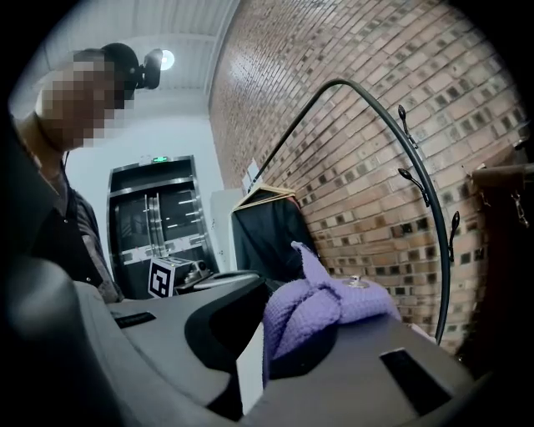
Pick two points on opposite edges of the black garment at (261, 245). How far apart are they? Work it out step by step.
True span ≈ 47.8 cm
Opposite edges: (235, 252), (309, 234)
Apparent span = √((309 - 235)² + (252 - 234)²) = 76 px
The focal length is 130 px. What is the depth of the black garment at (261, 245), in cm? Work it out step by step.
Distance = focal length × true span / apparent span = 130 × 47.8 / 76 = 81.8 cm
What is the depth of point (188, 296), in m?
0.061
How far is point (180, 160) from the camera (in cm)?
225.5
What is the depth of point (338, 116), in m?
0.494
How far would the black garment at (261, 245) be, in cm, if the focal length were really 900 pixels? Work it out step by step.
Distance = focal length × true span / apparent span = 900 × 47.8 / 76 = 566.1 cm
